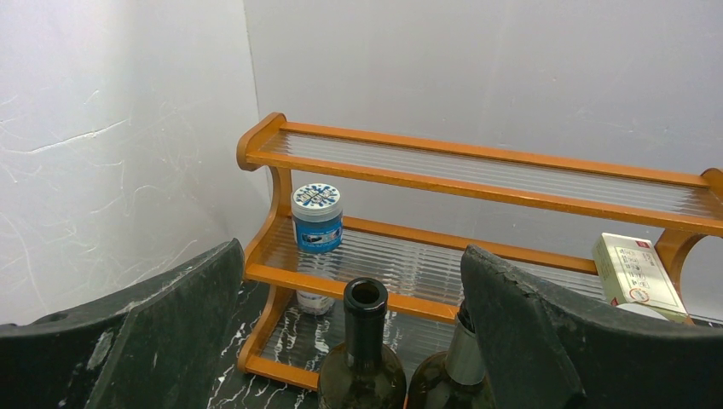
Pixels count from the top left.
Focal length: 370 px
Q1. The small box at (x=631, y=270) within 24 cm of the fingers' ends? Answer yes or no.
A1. No.

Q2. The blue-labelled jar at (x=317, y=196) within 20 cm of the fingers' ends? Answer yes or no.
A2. No.

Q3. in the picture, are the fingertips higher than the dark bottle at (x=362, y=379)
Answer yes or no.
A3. Yes.

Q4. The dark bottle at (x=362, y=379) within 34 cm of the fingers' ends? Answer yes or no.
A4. Yes.

